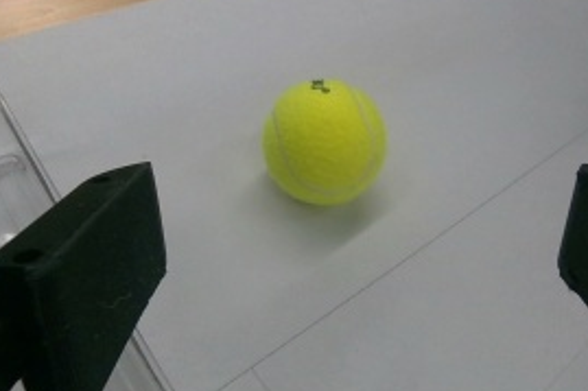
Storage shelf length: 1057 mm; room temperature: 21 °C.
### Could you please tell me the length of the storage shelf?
The storage shelf is 1057 mm long.

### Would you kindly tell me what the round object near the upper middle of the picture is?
It is a tennis ball.

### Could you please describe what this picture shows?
A bright yellow tennis ball rests on a pale grey or white surface, with dark gripper fingers at the left and right edges and some clear plastic at the far left.

### Looking at the picture, what's the actual width of the ball seen at (x=324, y=140)? Roughly is fine.
Maybe 6 centimeters.

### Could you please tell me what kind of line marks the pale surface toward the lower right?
A thin, dark, straight line runs diagonally across the pale surface.

### How far does the ball seen at (x=324, y=140) lie from the point of view of this shot? Roughly is fine.
23 centimeters, roughly.

